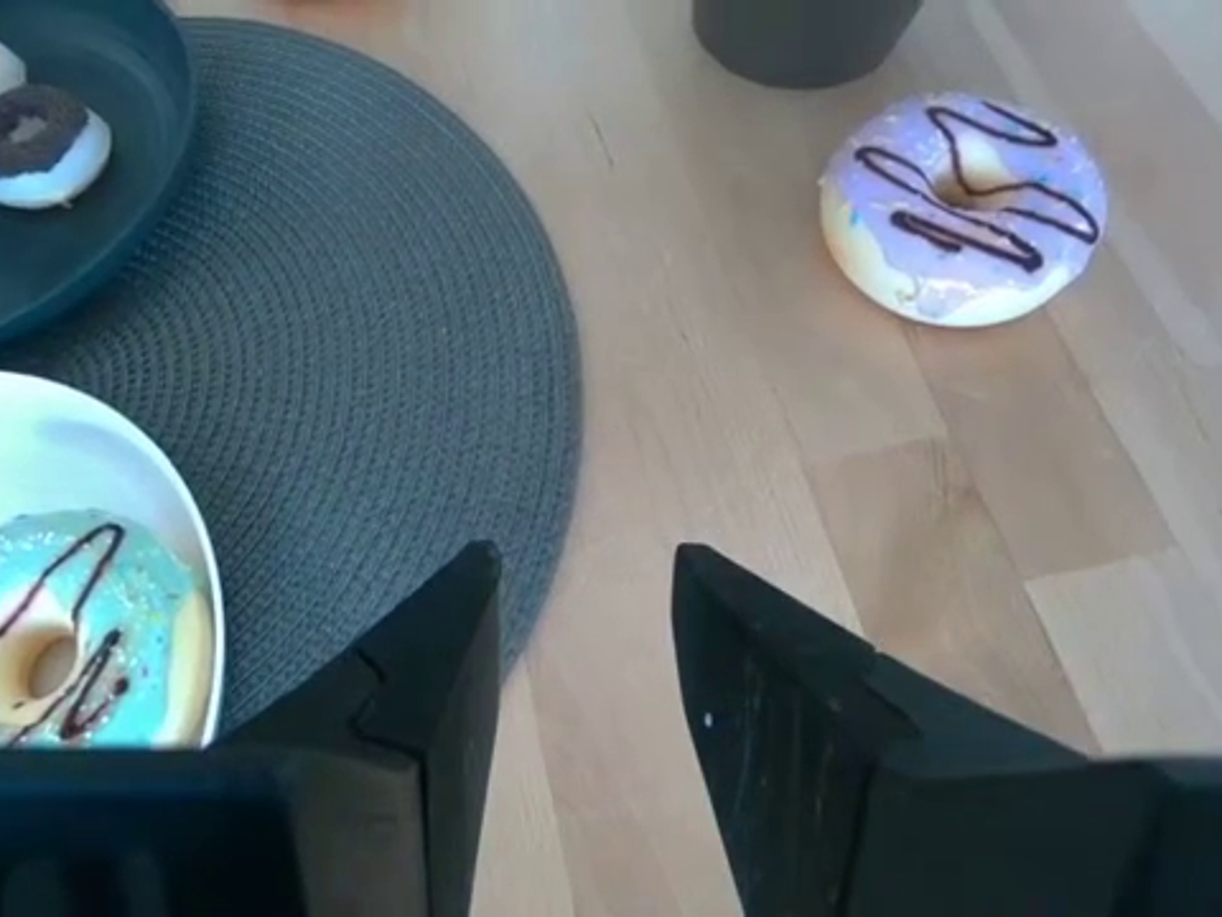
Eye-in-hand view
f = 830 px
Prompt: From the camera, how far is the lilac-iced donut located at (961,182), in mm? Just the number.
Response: 259

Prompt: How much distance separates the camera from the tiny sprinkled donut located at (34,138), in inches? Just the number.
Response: 11.7

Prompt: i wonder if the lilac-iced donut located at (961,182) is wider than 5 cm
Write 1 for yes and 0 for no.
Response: 1

